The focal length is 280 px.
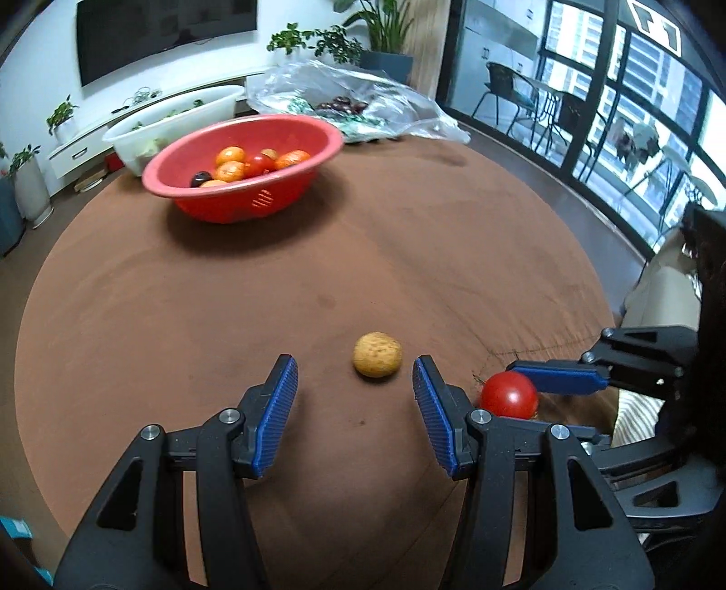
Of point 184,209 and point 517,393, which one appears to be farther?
point 184,209

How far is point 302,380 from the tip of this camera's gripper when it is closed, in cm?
3.7

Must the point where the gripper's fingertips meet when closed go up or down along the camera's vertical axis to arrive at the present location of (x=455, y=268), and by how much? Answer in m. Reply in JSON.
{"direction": "up", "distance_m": 0.053}

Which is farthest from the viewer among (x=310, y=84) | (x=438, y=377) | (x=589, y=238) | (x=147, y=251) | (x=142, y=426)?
(x=589, y=238)

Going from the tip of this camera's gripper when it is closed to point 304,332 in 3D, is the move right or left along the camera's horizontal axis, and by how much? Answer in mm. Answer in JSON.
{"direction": "left", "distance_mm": 30}

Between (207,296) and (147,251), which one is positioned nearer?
(207,296)

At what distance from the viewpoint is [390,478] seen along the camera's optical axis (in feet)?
0.380

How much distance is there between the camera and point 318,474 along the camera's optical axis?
0.116 metres

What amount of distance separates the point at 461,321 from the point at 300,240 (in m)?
0.137

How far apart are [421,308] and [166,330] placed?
176 mm

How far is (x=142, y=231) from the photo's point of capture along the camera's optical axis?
0.730 ft

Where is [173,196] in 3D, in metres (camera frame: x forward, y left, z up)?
(0.164, 0.131, 0.069)

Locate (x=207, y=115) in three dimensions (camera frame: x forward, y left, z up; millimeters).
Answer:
(260, 181, 217)

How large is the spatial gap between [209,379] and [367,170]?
0.892 feet

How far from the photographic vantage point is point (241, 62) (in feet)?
4.690

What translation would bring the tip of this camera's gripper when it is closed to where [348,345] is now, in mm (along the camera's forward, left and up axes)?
(34, 3, 3)

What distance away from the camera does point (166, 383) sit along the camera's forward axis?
136 mm

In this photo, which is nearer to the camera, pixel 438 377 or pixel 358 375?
pixel 438 377

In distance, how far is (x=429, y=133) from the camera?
12.87 inches

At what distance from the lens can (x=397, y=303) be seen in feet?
0.611

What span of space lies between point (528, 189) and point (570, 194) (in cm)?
191.5

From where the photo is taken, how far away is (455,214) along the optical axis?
263 mm

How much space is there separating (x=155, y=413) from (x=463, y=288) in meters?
0.226

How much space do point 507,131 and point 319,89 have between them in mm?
2749

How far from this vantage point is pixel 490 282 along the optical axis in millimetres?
205

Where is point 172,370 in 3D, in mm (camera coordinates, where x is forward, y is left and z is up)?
(142, 113, -49)

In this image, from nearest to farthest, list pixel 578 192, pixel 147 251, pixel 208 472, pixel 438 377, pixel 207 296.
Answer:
pixel 208 472 → pixel 438 377 → pixel 207 296 → pixel 147 251 → pixel 578 192
